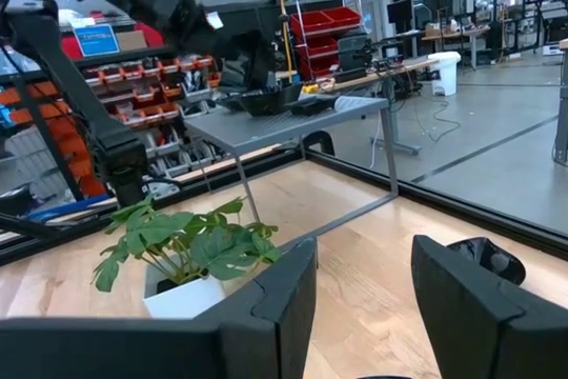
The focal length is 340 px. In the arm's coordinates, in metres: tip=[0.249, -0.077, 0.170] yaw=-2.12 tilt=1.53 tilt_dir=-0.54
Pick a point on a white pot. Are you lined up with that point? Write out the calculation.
White pot: pixel (181, 303)
Where the gripper would land if it went straight down: below the picture
Gap right in the picture ≈ -0.183 m
Gap up in the picture ≈ 0.165 m
Picture right, in the arm's axes = (cos(yaw), sin(yaw)) = (cos(-2.12), sin(-2.12)) = (-0.522, -0.853)
Picture up, in the arm's axes = (-sin(yaw), cos(yaw)) = (0.853, -0.522)
Move = gap right × picture right + gap up × picture up = -0.183 × (-0.522, -0.853) + 0.165 × (0.853, -0.522) = (0.236, 0.070) m
Goal = tip + move = (0.249, -0.077) + (0.236, 0.070) = (0.485, -0.007) m
Distance to move = √(0.236² + 0.070²) = 0.246 m
Lined up (within 0.02 m)? 0.246 ≥ 0.02, so no
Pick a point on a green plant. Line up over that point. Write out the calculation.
Green plant: pixel (218, 247)
Where the gripper would land if it went straight down: below the picture
Gap right in the picture ≈ -0.128 m
Gap up in the picture ≈ 0.165 m
Picture right, in the arm's axes = (cos(yaw), sin(yaw)) = (cos(-2.12), sin(-2.12)) = (-0.522, -0.853)
Picture up, in the arm's axes = (-sin(yaw), cos(yaw)) = (0.853, -0.522)
Move = gap right × picture right + gap up × picture up = -0.128 × (-0.522, -0.853) + 0.165 × (0.853, -0.522) = (0.208, 0.023) m
Goal = tip + move = (0.249, -0.077) + (0.208, 0.023) = (0.457, -0.054) m
Distance to move = √(0.208² + 0.023²) = 0.209 m
Lined up before moving (within 0.02 m)? 0.209 ≥ 0.02, so no
